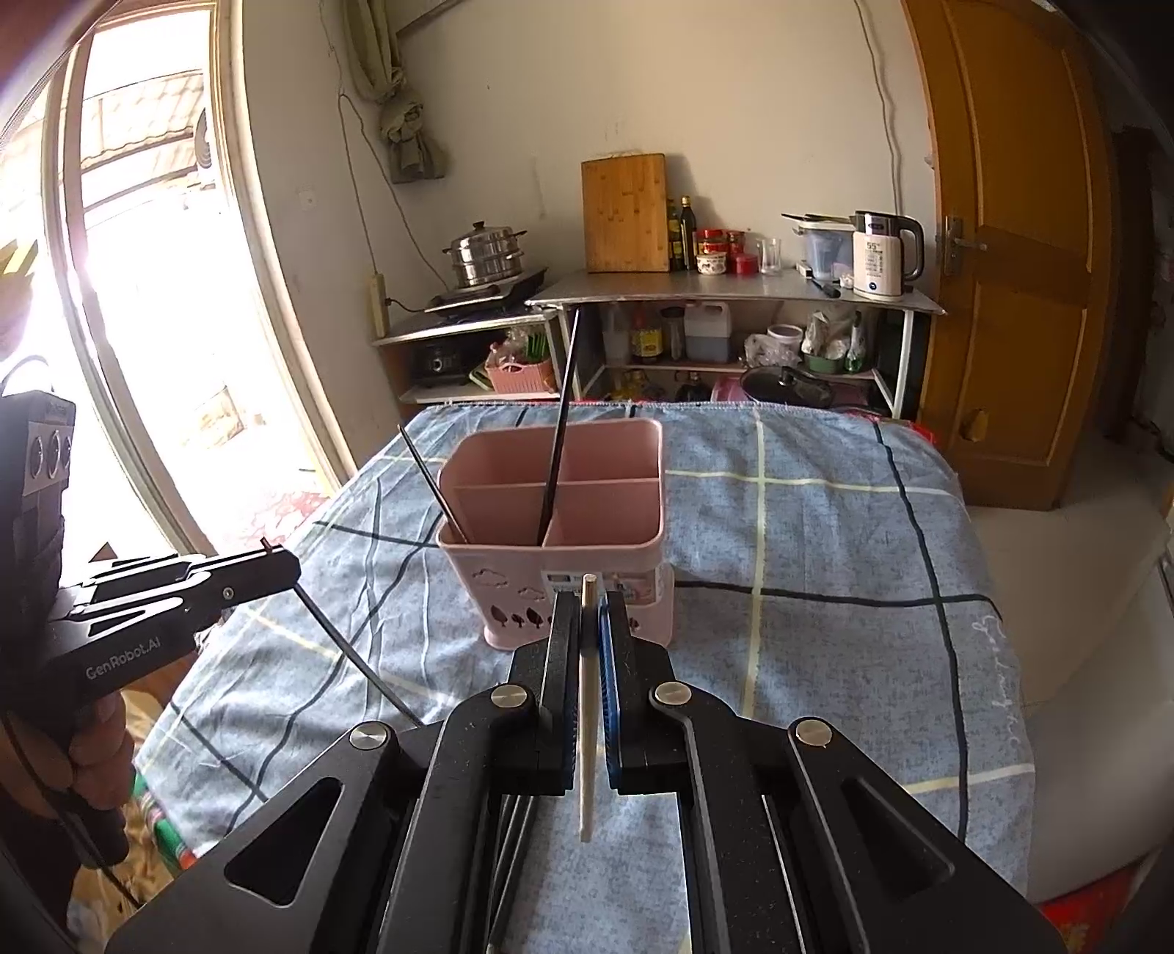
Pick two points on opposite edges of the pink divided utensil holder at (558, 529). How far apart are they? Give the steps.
Real size ≈ 15.2 cm
Opposite edges: (439, 537), (664, 528)
Size in the image = √((664 − 439)² + (537 − 528)²) = 225 px
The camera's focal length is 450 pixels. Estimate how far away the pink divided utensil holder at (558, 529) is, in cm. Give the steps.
Distance = focal length × real size / size in the image = 450 × 15.2 / 225 = 30.4 cm
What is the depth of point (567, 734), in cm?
7.4
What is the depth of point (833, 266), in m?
1.087
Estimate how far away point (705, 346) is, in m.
1.472
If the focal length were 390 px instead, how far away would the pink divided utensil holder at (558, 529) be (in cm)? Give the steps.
Distance = focal length × real size / size in the image = 390 × 15.2 / 225 = 26.3 cm
